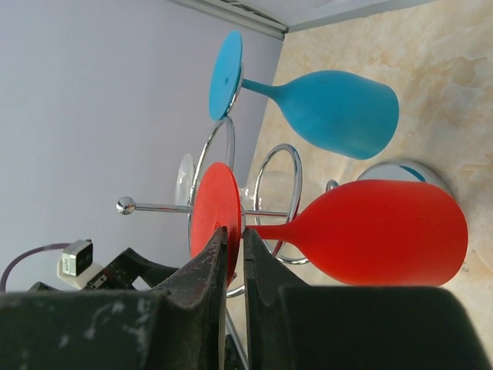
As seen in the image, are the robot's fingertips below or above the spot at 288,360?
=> above
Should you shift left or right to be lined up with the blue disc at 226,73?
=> left
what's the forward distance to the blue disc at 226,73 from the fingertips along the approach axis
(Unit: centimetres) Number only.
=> 13.7
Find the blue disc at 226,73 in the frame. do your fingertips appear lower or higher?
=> lower
